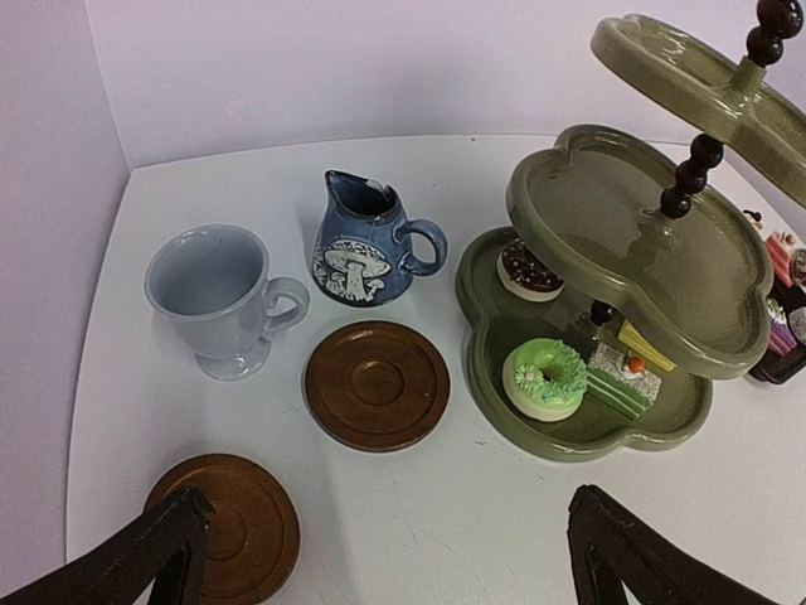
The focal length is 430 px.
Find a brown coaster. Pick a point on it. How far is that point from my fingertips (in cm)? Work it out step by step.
Where the fingertips would meet: at (389, 518), depth ~ 9.3 cm
Brown coaster: at (375, 378), depth ~ 32.7 cm
Ahead = object depth - fingertip depth = 32.7 - 9.3 = 23.4 cm
Right of the fingertips ~ -1.1 cm
Down from the fingertips ~ 1.1 cm
Distance = sqrt(ahead**2 + right**2 + down**2) = sqrt(23.4**2 + (-1.1)**2 + 1.1**2) = 23.5 cm
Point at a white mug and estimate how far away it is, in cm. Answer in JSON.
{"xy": [208, 284], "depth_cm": 31.1}
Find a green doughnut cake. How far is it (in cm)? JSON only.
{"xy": [544, 371], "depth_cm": 32.5}
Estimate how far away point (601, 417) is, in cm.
31.6
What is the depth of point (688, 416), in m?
0.314
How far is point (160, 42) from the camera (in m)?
0.399
